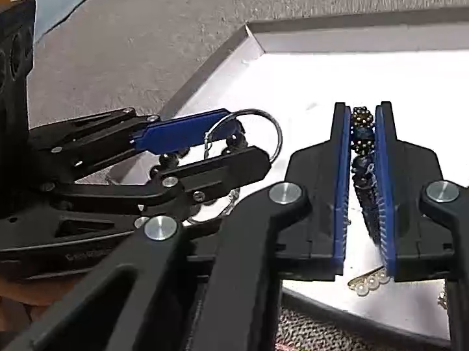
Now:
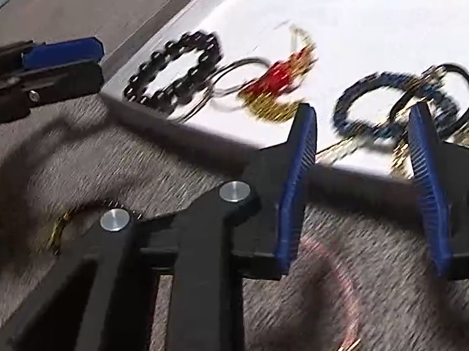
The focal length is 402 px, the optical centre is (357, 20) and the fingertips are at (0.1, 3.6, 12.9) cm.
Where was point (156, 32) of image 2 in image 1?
[179, 109]
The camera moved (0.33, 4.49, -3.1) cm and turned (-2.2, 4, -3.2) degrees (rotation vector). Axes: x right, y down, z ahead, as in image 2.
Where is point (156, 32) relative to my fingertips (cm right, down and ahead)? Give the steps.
In image 1: (179, 109)
Lens distortion: too large to triangulate
Depth by eye ≈ 31.2 cm
Right of the camera ≈ -17.2 cm
Down from the camera ≈ 1.0 cm
From the fingertips = (right, down, depth) - fingertips = (-17.2, 1.0, 31.2) - (0.1, 3.6, 12.9) = (-17.3, -2.6, 18.3) cm
Between the fingers? no
